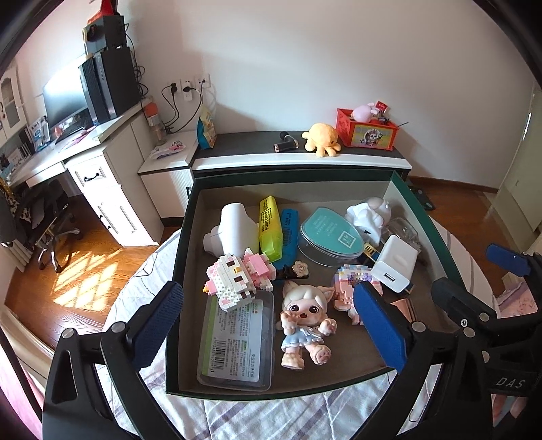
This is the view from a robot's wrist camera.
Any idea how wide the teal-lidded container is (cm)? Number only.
6.3
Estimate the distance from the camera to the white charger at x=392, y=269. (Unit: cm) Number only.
16.0
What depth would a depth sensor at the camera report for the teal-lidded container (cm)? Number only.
19.8
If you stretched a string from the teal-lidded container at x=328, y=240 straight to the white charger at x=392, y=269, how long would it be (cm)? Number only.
6.9
